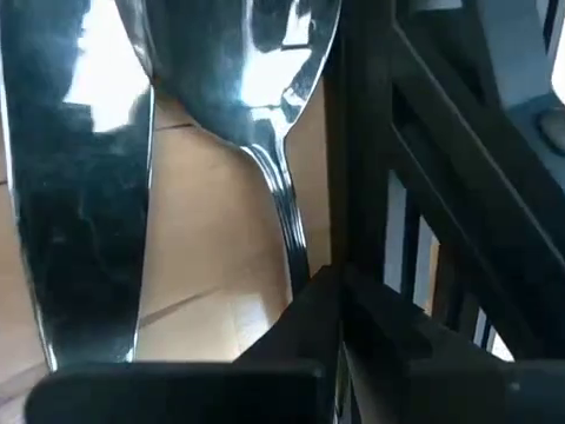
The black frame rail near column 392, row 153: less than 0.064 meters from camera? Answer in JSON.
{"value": false}

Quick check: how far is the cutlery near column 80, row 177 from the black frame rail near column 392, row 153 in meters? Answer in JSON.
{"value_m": 0.062}

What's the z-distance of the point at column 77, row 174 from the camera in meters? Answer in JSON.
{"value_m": 0.067}

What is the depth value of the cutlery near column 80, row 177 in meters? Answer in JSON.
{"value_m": 0.067}

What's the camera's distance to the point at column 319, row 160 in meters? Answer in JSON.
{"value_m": 0.099}

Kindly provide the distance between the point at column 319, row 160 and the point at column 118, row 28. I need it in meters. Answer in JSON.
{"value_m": 0.054}

